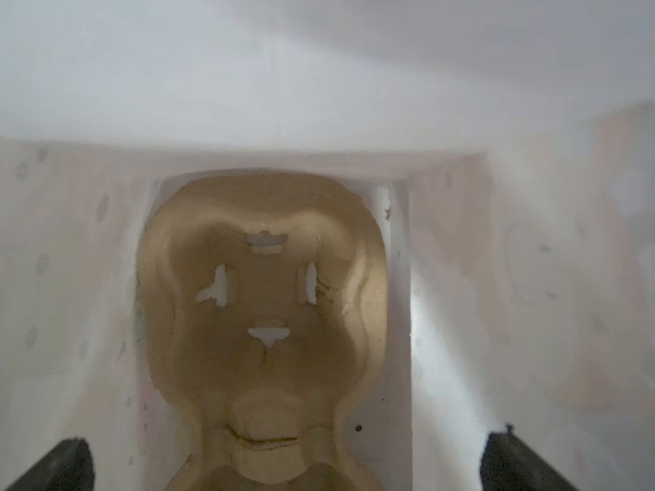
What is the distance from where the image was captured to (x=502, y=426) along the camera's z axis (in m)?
0.172

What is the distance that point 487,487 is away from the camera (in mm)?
101

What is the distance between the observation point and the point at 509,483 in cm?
9.2

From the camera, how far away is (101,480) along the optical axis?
177 millimetres

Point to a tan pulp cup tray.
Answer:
[261, 310]
